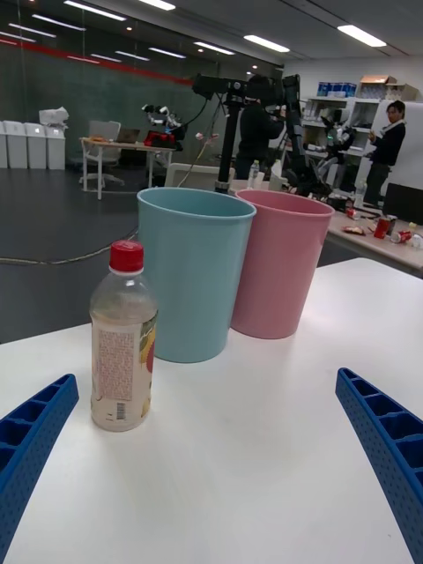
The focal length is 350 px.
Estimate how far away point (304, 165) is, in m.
0.96
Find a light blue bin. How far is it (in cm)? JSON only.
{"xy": [195, 269], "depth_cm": 43.7}
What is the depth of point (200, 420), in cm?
40.6
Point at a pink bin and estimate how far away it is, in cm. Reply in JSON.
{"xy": [278, 262], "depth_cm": 52.8}
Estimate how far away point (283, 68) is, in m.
7.73
